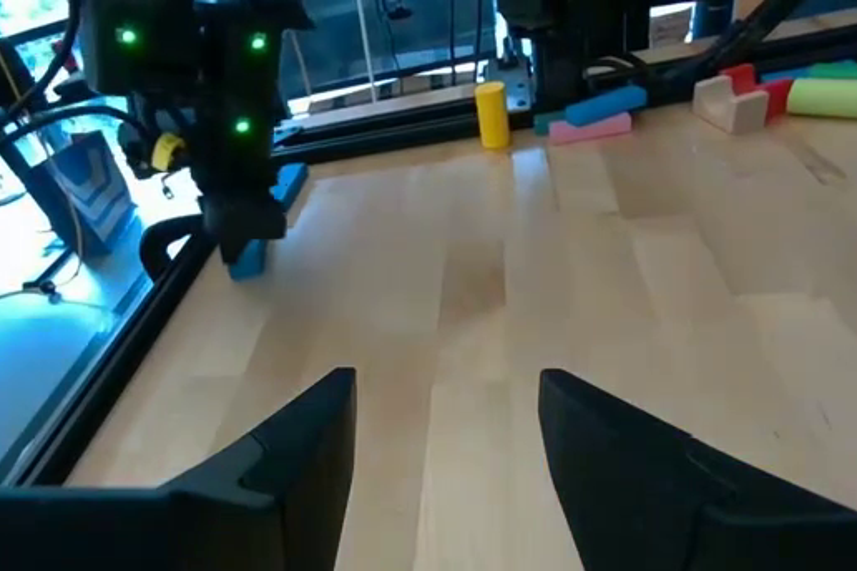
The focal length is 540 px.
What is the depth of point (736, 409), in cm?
27.1
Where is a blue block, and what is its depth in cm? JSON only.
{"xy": [625, 98], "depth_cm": 51.6}
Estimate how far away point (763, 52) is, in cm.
52.9
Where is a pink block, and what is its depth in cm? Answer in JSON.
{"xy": [567, 133], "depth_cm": 52.6}
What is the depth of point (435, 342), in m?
0.361
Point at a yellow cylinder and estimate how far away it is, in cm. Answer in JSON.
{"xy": [492, 117], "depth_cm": 54.0}
